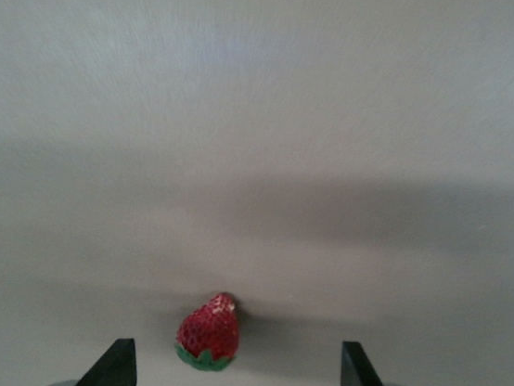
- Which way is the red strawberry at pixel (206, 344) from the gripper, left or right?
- left
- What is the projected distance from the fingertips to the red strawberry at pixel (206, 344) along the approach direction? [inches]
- 0.4 inches
